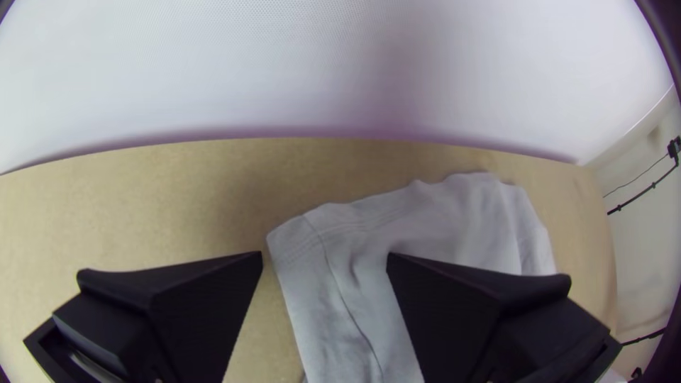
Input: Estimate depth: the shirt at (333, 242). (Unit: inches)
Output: 4.9 inches
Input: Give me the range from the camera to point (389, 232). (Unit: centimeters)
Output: 13.0 centimeters
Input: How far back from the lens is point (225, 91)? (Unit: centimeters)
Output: 11.8 centimeters
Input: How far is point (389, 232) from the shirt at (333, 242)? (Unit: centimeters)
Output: 3.2 centimeters
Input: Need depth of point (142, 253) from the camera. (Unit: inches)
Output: 3.9 inches
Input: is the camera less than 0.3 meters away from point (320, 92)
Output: yes
